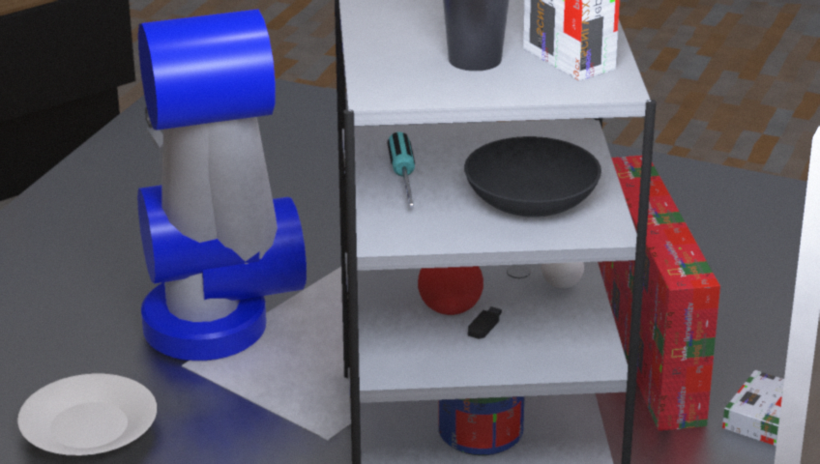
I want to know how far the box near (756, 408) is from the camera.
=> 195 cm
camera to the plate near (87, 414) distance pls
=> 198 cm
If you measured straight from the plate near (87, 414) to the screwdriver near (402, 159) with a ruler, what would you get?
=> 46 cm
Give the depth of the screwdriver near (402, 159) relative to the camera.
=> 179 cm
